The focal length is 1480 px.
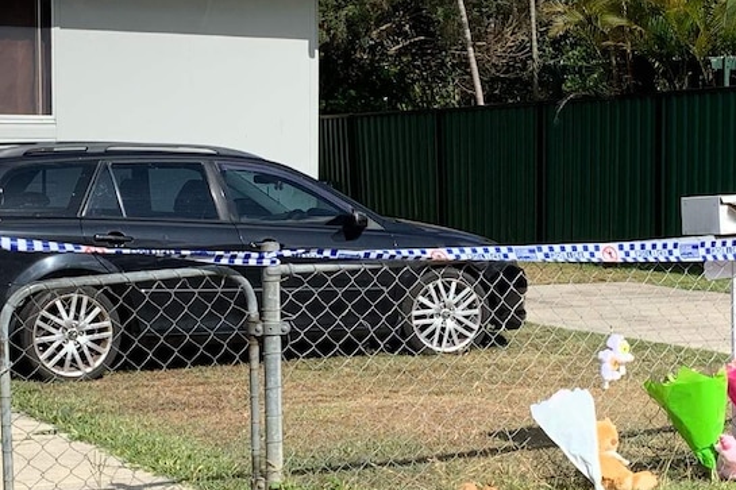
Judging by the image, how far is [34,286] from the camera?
5.58 metres

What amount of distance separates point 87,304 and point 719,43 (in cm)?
1280

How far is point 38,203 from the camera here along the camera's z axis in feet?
31.7

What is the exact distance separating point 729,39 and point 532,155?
11.7 feet

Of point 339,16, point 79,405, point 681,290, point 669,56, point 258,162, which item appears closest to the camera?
point 79,405

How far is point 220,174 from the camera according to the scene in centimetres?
1026

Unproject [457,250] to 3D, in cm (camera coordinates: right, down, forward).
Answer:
(39, 2, 643)

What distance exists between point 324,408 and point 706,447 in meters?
2.54

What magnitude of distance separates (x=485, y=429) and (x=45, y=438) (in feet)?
7.54

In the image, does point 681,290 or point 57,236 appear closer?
point 57,236

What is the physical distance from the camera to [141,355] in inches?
396

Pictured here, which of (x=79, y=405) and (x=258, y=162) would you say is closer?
(x=79, y=405)

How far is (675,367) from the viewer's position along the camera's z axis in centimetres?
951

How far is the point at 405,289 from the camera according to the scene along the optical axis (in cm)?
1026

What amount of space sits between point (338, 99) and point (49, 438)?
22967 mm

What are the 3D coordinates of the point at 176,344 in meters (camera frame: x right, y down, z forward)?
(-1.28, 0.67, 9.89)

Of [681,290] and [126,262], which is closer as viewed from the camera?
[126,262]

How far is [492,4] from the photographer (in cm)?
3017

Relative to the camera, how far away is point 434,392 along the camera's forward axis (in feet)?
29.3

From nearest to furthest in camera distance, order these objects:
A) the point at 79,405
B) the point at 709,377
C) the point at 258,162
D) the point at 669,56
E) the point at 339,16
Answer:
the point at 709,377 < the point at 79,405 < the point at 258,162 < the point at 669,56 < the point at 339,16

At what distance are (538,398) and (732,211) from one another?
7.49 feet

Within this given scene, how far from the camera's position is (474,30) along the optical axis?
30991mm

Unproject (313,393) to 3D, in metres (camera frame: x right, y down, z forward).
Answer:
(-0.33, 0.90, 8.94)
